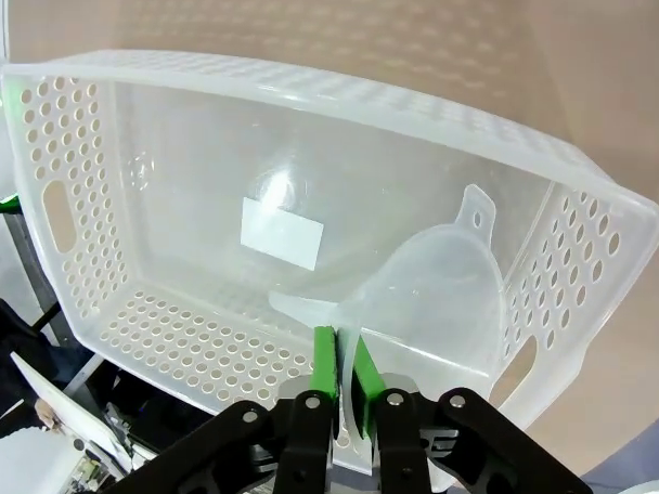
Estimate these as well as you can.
distance from camera to the white label at (x=283, y=231)?
Somewhere near 232 millimetres.
Camera-to-white perforated basket at (x=66, y=184) range?
It's about 195 millimetres away.
Along the camera's depth axis, how much farther is the spot at pixel (x=322, y=135) than the spot at pixel (x=348, y=78)?
Close to 35 millimetres.
Does the gap between the lens and the spot at pixel (x=563, y=210) exceed 70 millimetres?
Yes
The spot at pixel (x=553, y=486) is how far from the camera?
Around 67 millimetres.
Where along the depth axis is the spot at pixel (x=651, y=281), counting from the camera?
Roughly 165 millimetres.
Which is nearest the camera out of the spot at pixel (x=188, y=322) and the spot at pixel (x=257, y=80)?
That's the spot at pixel (x=257, y=80).
